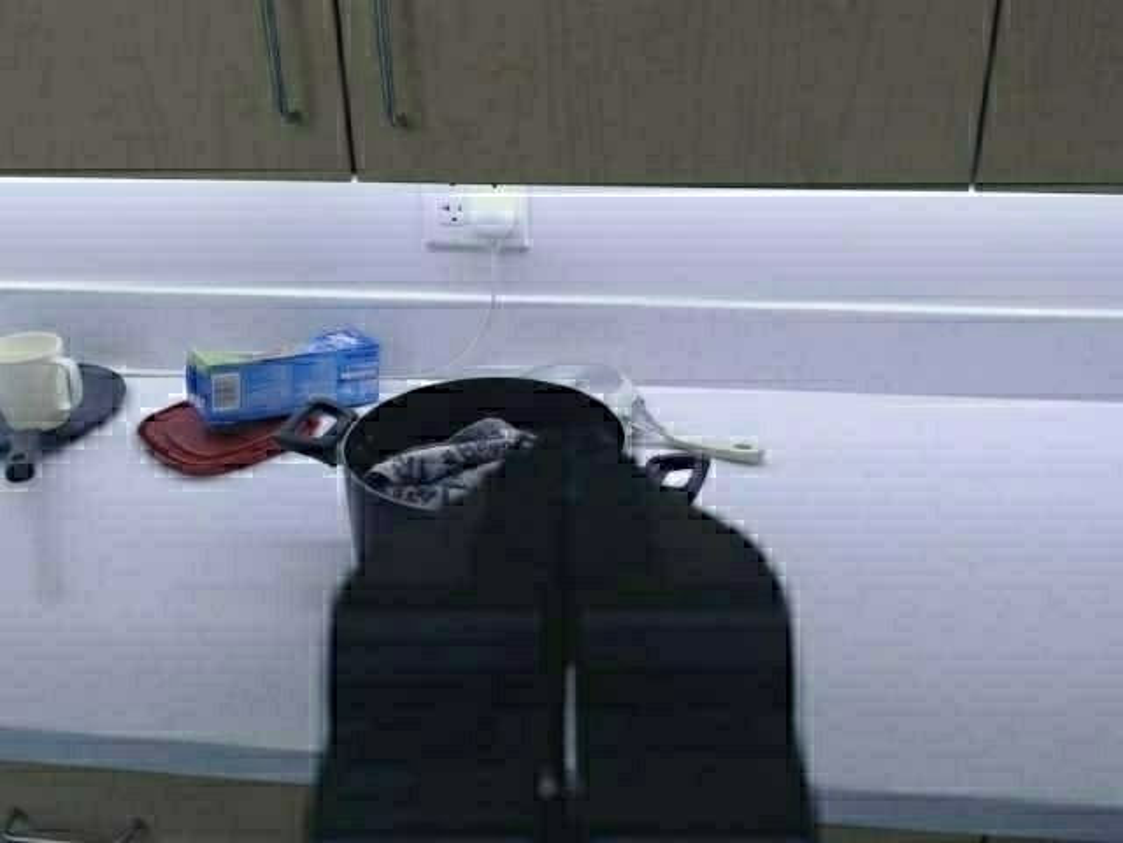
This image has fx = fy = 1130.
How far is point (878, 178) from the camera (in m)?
0.749
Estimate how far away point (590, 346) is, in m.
1.160
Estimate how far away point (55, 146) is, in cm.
80.4
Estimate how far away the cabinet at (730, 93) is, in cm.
74.4
